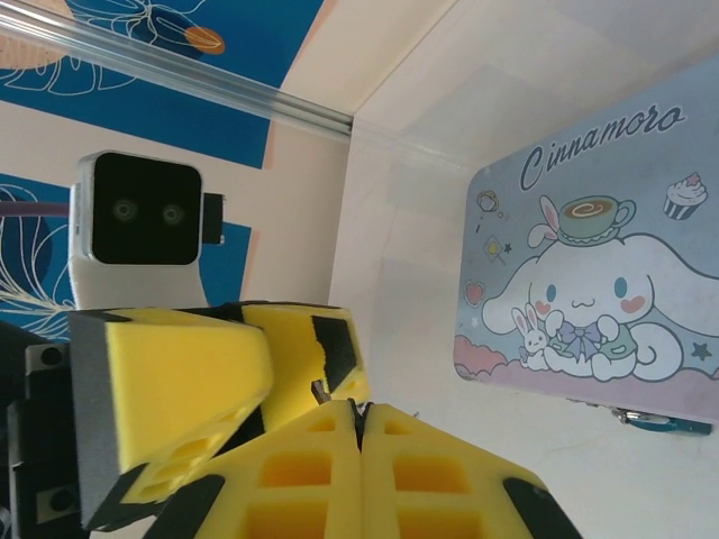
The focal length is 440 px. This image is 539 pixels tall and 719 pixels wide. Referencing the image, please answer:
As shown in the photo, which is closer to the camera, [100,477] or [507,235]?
[100,477]

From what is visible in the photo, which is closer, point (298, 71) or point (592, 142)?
point (592, 142)

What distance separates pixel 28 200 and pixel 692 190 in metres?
0.77

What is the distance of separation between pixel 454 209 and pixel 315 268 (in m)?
0.41

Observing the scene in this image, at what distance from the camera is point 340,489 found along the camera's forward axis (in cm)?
6.1

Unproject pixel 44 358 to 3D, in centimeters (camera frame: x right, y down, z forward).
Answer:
(-10.5, 3.0, 14.6)

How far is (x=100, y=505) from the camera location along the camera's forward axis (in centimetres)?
10.3

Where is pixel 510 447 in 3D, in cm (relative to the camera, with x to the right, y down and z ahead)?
(10.7, 12.5, 30.7)

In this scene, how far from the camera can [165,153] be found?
722mm

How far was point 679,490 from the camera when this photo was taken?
208 mm

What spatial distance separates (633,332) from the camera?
16.6cm

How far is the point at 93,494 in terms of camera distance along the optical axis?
4.16 inches

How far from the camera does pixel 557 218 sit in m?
0.21

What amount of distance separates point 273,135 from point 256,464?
2.602 ft

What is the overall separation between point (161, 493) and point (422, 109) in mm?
504

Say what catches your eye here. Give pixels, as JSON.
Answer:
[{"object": "padlock", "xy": [657, 422]}]

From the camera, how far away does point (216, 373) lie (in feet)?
0.33

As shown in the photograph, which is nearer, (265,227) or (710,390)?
(710,390)
